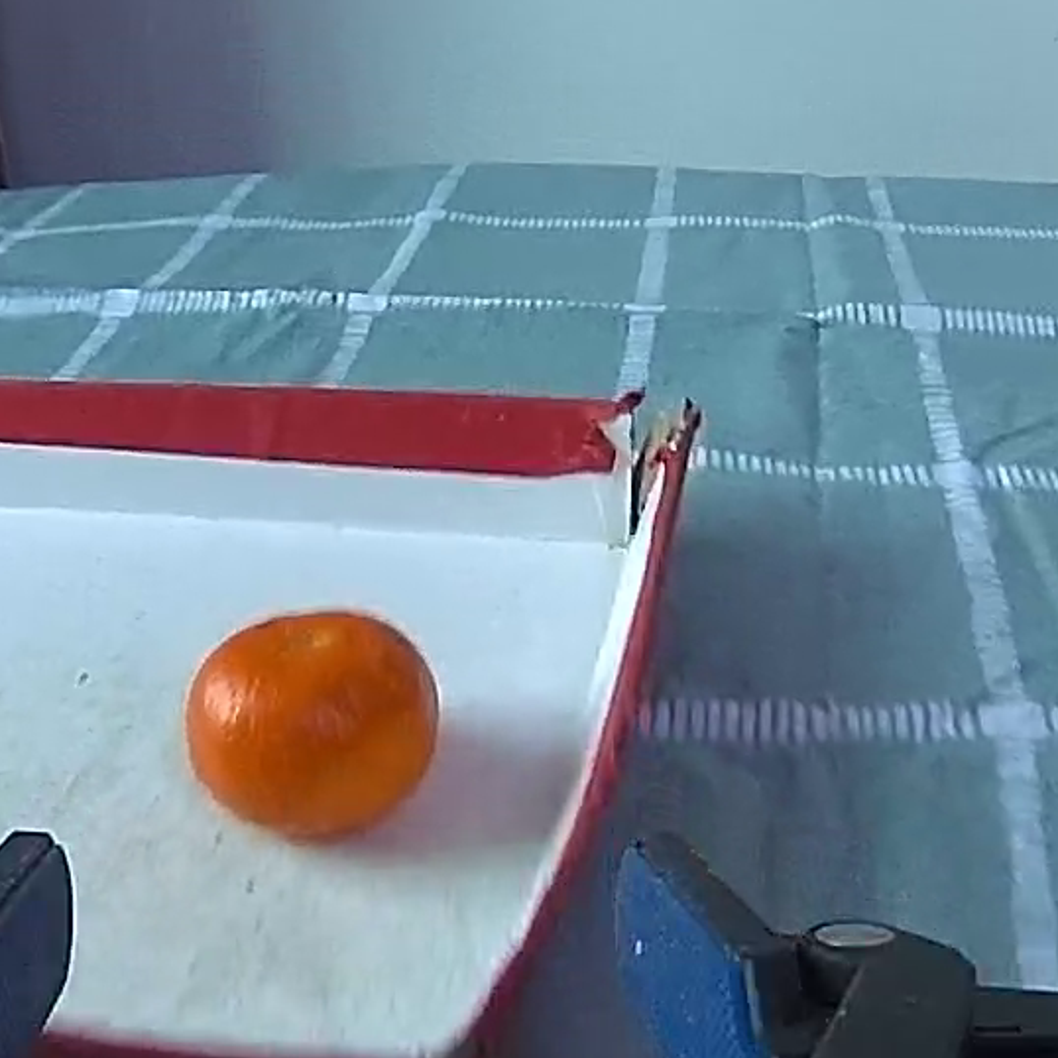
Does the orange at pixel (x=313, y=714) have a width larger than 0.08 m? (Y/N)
N
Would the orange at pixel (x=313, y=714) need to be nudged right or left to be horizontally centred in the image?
right
